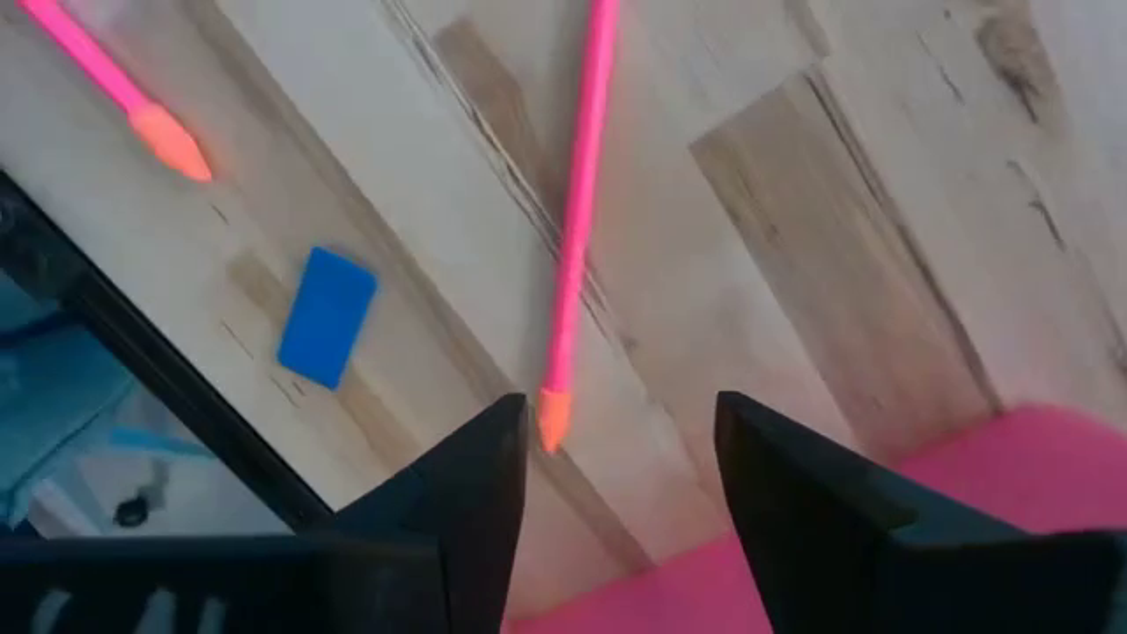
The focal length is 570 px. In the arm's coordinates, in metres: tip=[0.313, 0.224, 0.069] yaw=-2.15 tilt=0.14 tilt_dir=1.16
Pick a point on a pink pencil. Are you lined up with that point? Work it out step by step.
Pink pencil: at (580, 219)
Spot straight below the gripper: (643, 288)
Offset right in the picture ≈ -0.019 m
Offset up in the picture ≈ 0.022 m
Picture right, in the arm's axes = (cos(yaw), sin(yaw)) = (cos(-2.15), sin(-2.15)) = (-0.547, -0.837)
Picture up, in the arm's axes = (-sin(yaw), cos(yaw)) = (0.837, -0.547)
Move = offset right × picture right + offset up × picture up = -0.019 × (-0.547, -0.837) + 0.022 × (0.837, -0.547) = (0.029, 0.004) m
Target = tip + move = (0.313, 0.224) + (0.029, 0.004) = (0.342, 0.228) m
Length of the move = √(0.029² + 0.004²) = 0.029 m
Lined up (within 0.02 m)? 0.029 ≥ 0.02, so no
